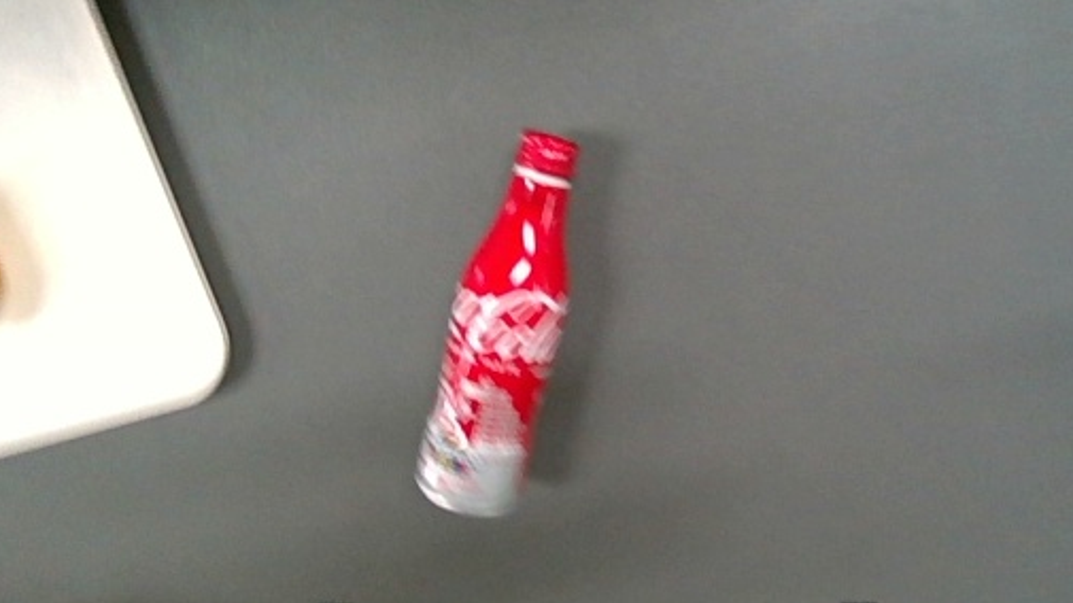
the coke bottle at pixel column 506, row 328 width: 2.0 in
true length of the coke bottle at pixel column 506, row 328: 7.3 in
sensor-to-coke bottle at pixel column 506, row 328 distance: 14.7 in
